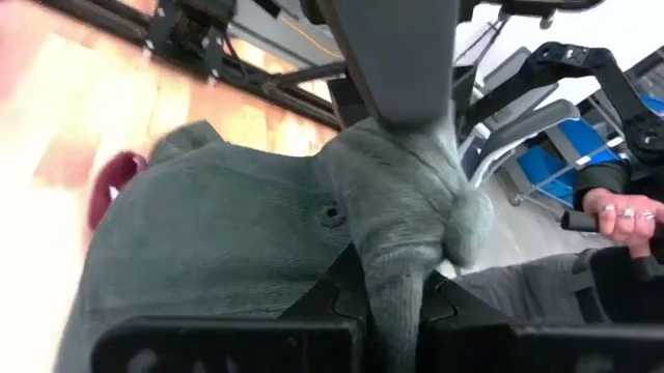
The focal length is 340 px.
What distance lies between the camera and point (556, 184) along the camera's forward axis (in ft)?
10.706

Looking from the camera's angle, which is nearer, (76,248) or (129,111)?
(76,248)

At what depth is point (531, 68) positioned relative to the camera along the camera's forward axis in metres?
0.650

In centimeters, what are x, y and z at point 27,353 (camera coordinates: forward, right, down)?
(27.6, -25.4, 13.6)

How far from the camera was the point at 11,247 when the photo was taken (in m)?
0.312

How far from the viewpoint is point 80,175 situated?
386 mm

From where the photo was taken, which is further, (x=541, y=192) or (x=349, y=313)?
(x=541, y=192)

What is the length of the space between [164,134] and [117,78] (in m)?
0.112

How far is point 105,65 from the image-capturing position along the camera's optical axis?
495 millimetres

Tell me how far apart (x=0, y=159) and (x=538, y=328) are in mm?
487

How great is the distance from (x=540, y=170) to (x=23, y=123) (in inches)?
147.90

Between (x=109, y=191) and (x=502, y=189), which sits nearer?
(x=109, y=191)

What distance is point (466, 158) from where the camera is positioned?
1.920 m

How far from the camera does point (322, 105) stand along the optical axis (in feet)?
2.576

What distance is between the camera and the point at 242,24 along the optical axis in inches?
96.58

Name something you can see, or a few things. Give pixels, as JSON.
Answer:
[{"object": "hat", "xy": [239, 238]}]

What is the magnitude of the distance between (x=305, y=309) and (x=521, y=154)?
4.009 metres

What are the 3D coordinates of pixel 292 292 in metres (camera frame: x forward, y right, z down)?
(0.096, -0.012, 0.030)
